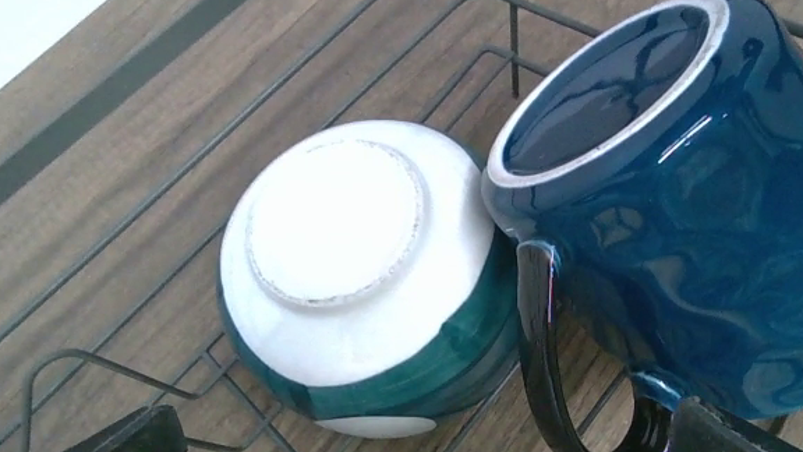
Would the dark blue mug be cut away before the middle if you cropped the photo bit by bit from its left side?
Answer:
no
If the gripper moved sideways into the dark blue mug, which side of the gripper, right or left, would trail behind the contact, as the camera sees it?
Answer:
left
